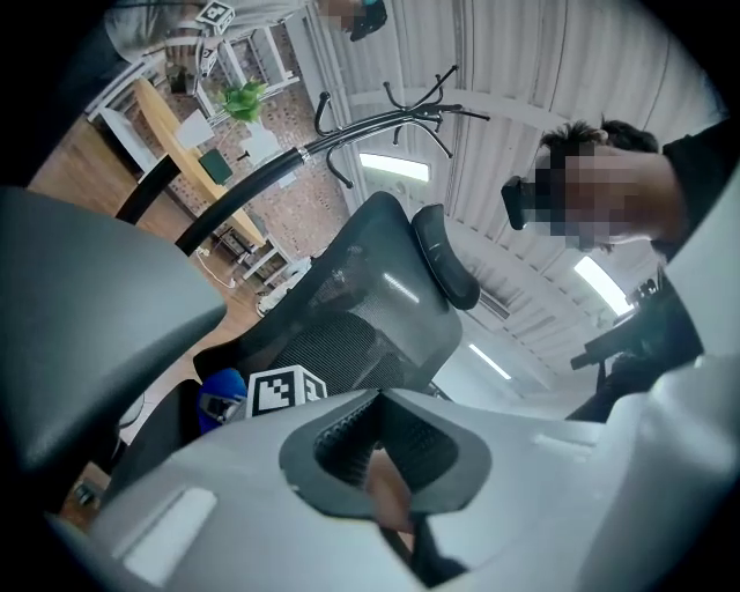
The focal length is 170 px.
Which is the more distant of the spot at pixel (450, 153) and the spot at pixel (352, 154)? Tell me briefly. The spot at pixel (352, 154).
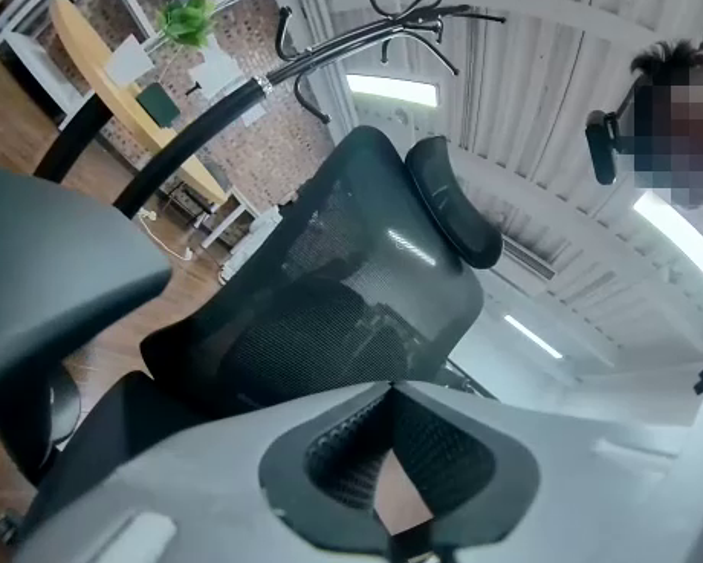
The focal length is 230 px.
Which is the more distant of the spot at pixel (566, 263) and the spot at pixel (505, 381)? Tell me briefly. The spot at pixel (505, 381).
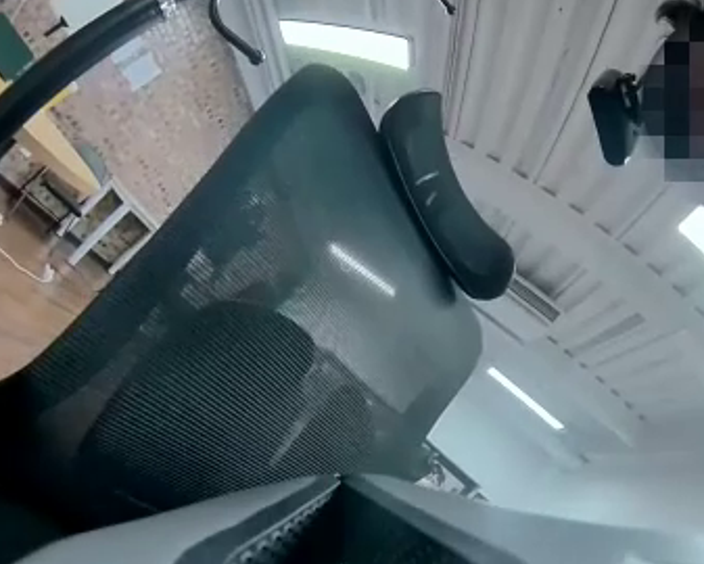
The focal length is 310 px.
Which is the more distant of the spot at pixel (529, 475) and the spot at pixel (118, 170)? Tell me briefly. The spot at pixel (529, 475).
